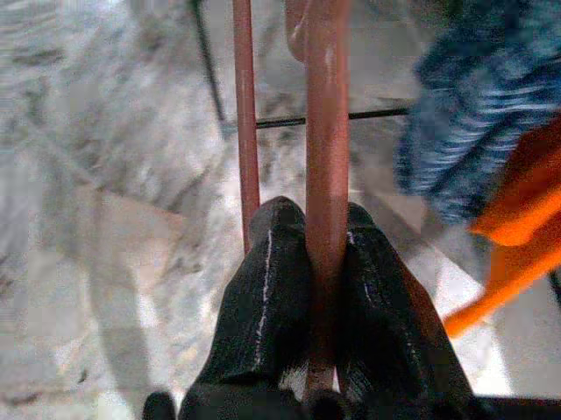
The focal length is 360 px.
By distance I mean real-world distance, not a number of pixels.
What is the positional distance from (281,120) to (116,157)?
0.454 metres

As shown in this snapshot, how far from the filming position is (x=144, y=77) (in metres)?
1.045

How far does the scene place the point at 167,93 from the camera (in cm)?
101.9

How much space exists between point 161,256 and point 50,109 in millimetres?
571

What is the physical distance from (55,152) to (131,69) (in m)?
0.328

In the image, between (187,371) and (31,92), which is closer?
(187,371)

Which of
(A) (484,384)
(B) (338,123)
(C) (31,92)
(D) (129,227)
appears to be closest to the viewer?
(B) (338,123)

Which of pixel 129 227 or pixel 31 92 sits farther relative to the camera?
pixel 31 92

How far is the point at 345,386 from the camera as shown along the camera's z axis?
6.6 cm

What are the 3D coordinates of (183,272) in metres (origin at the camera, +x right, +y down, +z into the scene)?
(-0.228, 0.151, 0.827)

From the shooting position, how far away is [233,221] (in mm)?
867

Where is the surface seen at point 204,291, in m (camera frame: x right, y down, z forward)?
(-0.175, 0.191, 0.808)

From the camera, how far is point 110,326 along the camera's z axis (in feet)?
2.597

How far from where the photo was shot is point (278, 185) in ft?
2.941

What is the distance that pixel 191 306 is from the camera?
79.7 centimetres

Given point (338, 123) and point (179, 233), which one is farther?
point (179, 233)

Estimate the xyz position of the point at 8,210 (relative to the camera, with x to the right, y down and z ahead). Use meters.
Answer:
(-0.699, 0.006, 0.904)

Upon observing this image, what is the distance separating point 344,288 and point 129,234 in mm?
889

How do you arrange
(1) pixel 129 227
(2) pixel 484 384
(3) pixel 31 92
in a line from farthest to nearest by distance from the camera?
(3) pixel 31 92, (1) pixel 129 227, (2) pixel 484 384

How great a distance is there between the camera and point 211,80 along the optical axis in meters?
0.837

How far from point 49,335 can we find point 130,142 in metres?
0.506

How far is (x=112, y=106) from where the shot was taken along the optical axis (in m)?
1.006

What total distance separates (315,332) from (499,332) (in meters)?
0.883
